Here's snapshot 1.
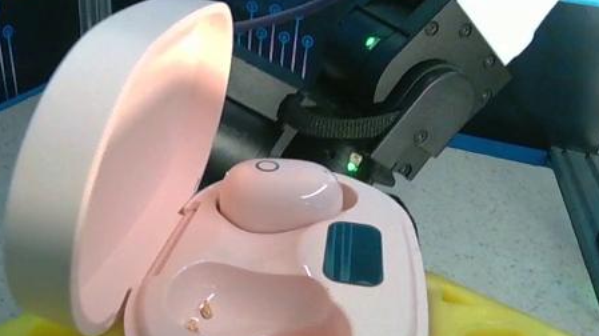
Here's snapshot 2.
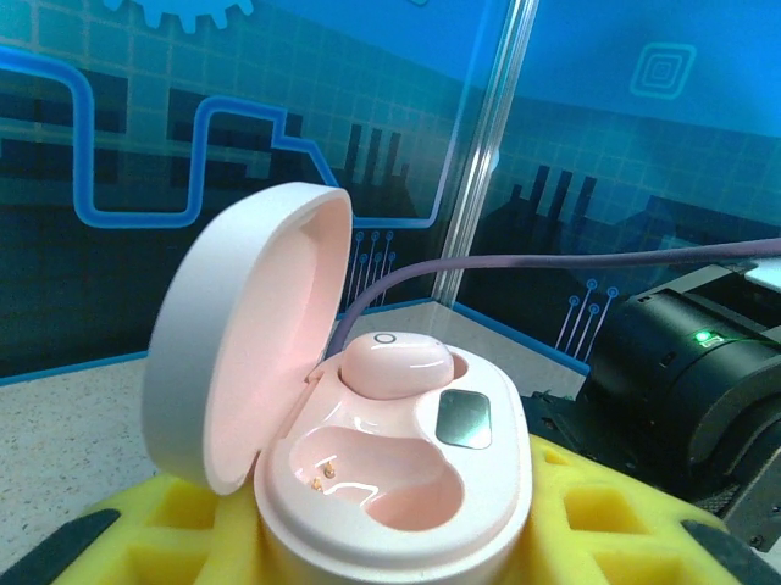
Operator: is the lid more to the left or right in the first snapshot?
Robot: left
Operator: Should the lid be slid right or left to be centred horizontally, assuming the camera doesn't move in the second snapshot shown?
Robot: right
